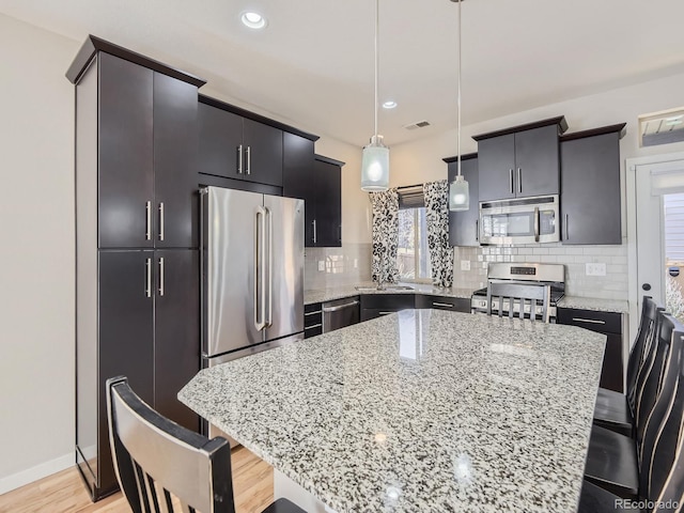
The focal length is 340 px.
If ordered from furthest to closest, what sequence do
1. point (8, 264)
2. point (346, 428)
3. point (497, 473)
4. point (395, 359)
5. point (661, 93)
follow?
point (661, 93), point (8, 264), point (395, 359), point (346, 428), point (497, 473)

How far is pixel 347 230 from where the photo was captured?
4523 millimetres

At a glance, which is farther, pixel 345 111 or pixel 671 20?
pixel 345 111

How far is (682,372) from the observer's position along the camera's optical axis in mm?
850

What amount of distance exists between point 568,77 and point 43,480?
4773mm

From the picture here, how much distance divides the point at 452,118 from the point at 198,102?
8.54 feet

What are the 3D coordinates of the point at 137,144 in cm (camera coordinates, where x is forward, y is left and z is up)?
(201, 123, 67)

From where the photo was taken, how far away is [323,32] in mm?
2203

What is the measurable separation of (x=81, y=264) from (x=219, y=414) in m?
1.80

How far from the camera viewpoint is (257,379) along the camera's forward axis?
1166mm

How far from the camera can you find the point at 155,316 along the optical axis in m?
2.09

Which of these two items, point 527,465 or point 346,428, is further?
point 346,428

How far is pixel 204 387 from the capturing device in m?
1.12

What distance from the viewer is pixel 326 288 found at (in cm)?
407

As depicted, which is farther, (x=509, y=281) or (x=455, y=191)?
(x=509, y=281)

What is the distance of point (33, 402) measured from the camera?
6.78ft

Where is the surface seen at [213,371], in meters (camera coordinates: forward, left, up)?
(1.28, 0.49, -0.44)

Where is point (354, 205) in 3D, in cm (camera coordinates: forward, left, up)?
(464, -17, 70)

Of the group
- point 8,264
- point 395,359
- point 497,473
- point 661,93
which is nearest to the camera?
point 497,473

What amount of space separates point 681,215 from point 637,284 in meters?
0.65

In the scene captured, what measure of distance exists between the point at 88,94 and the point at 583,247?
13.6ft

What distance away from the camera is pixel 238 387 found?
111 centimetres

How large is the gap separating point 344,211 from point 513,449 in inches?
154
